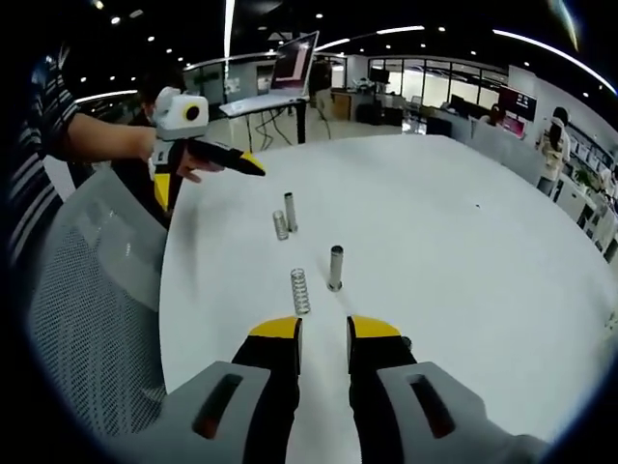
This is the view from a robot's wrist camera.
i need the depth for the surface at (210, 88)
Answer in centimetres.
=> 368.4 centimetres.
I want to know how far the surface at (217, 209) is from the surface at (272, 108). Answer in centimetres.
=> 38.2 centimetres.
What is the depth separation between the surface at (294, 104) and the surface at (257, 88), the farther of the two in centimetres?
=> 345.2 centimetres.
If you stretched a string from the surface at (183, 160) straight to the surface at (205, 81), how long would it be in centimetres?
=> 554.5 centimetres.
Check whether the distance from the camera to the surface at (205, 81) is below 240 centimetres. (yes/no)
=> No.
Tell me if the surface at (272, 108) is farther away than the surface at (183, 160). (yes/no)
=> Yes.
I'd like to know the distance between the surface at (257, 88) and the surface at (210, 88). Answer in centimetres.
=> 124.5 centimetres.
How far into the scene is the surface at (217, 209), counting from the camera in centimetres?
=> 34.2 centimetres.
